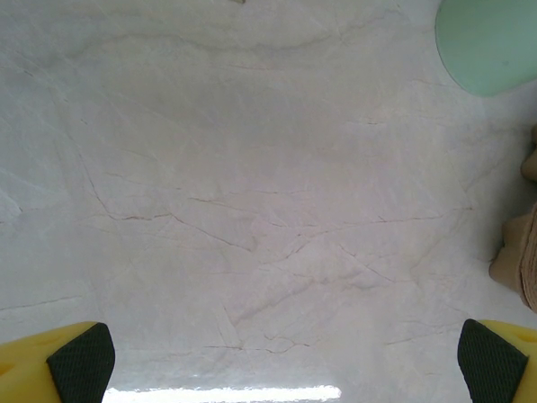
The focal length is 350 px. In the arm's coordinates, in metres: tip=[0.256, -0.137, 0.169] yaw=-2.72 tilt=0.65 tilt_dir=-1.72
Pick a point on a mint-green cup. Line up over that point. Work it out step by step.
Mint-green cup: at (500, 38)
Spot straight below the gripper: (195, 277)
Error right in the picture: about 0.217 m
Error up in the picture: about 0.178 m
Picture right, in the arm's axes = (cos(yaw), sin(yaw)) = (cos(-2.72), sin(-2.72)) = (-0.912, -0.409)
Picture up, in the arm's axes = (-sin(yaw), cos(yaw)) = (0.409, -0.912)
Move = error right * picture right + error up * picture up = 0.217 * (-0.912, -0.409) + 0.178 * (0.409, -0.912) = (-0.125, -0.251) m
New position = tip + move = (0.256, -0.137) + (-0.125, -0.251) = (0.131, -0.388) m
Length of the move = sqrt((-0.125)^2 + (-0.251)^2) = 0.280 m
Lined up already (within 0.02 m)? 0.280 >= 0.02, so no
